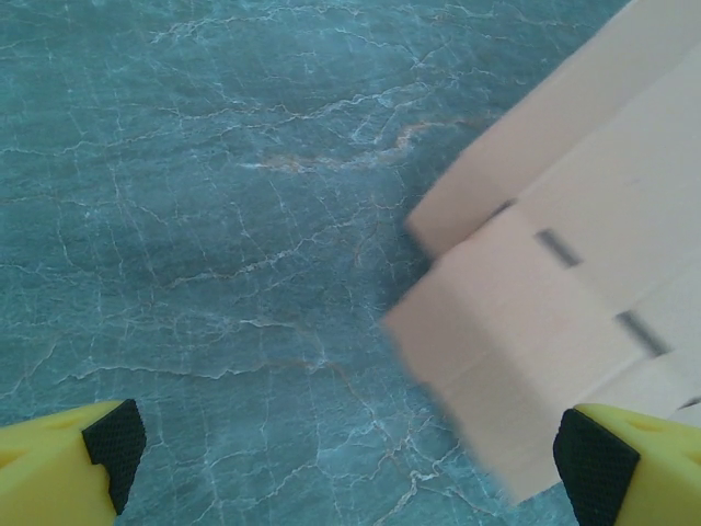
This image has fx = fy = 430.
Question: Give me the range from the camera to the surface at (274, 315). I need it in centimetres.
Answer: Approximately 19.4 centimetres.

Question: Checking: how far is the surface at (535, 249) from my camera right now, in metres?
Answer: 0.181 metres.

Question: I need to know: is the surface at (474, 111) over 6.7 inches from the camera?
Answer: Yes.

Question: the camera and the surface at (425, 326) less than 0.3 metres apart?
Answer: Yes.

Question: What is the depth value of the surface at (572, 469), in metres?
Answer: The surface at (572, 469) sits about 0.089 metres away.

